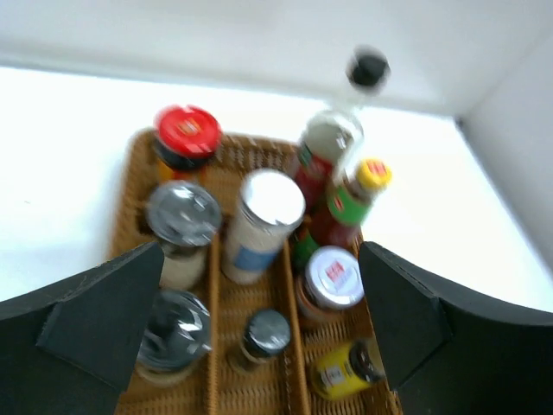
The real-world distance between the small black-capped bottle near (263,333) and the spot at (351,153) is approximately 20 cm.
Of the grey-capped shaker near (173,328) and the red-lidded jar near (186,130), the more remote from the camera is the red-lidded jar.
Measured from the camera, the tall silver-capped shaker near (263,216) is 30 cm away.
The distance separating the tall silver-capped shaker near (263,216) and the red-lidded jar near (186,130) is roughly 13 cm.
